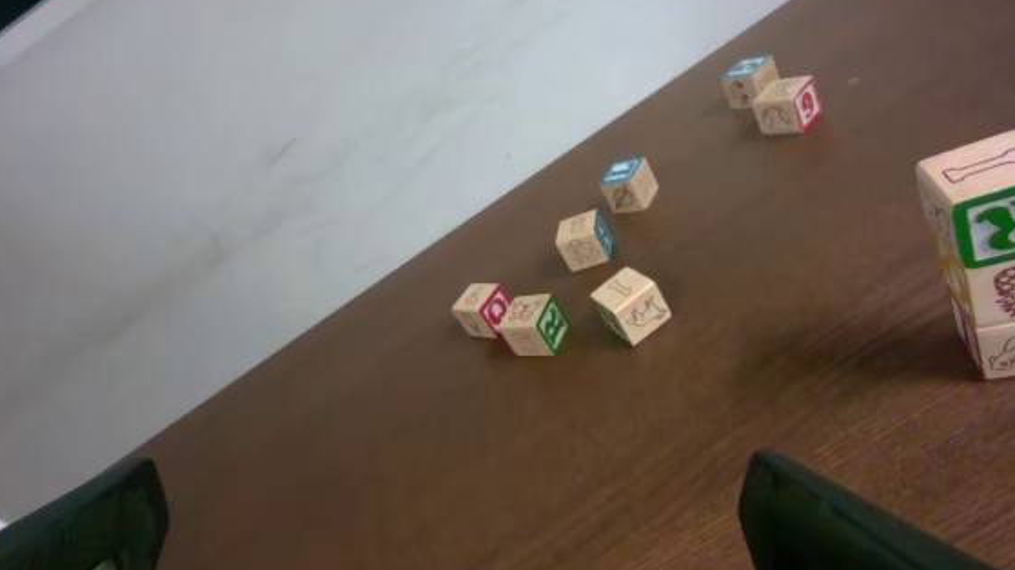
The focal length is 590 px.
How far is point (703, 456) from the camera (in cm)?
27.4
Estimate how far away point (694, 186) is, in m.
0.450
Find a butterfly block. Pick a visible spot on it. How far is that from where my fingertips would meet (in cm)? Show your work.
Where the fingertips would meet: at (451, 486), depth ≈ 9.5 cm
Butterfly block: at (627, 296), depth ≈ 34.3 cm
Ahead = object depth - fingertip depth = 34.3 - 9.5 = 24.8 cm
Right of the fingertips ≈ 9.9 cm
Down from the fingertips ≈ -2.3 cm
Total distance = √(ahead² + right² + down²) = √(24.8² + 9.9² + (-2.3)²) = 26.8 cm
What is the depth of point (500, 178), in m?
0.628
